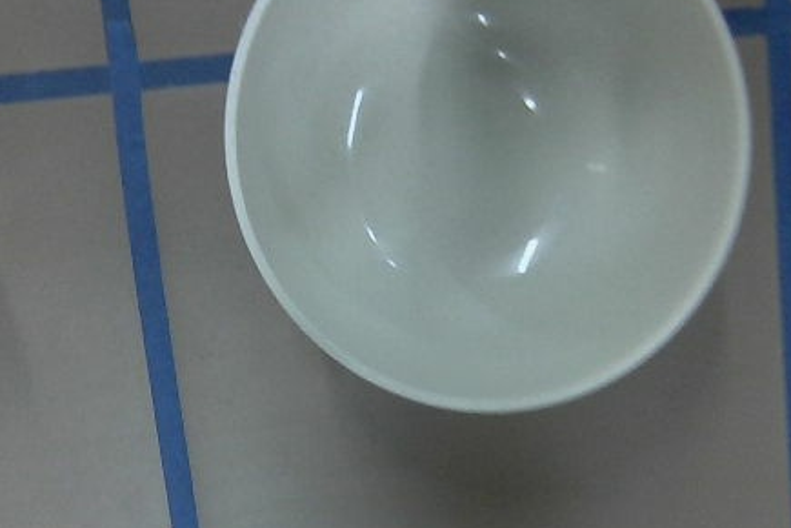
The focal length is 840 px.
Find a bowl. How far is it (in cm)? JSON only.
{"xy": [488, 130], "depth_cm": 30.9}
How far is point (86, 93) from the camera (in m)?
0.298
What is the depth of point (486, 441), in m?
0.323
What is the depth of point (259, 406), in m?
0.316
